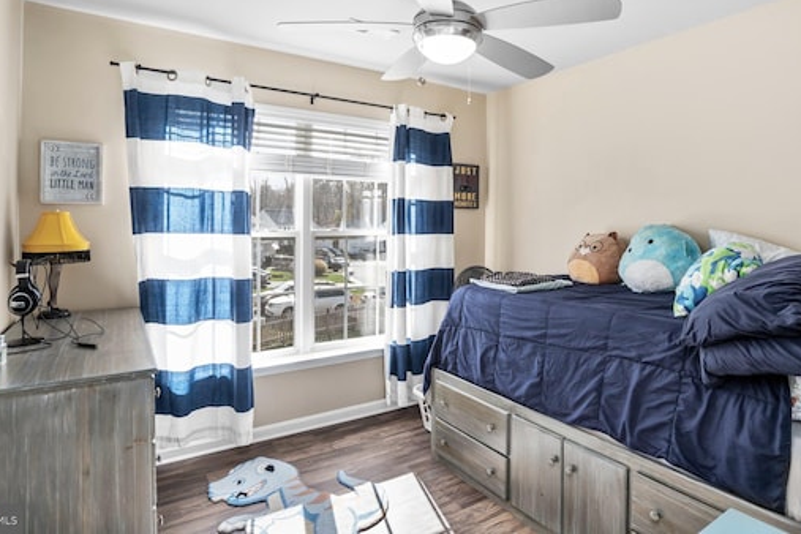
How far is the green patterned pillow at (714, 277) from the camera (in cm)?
187.3
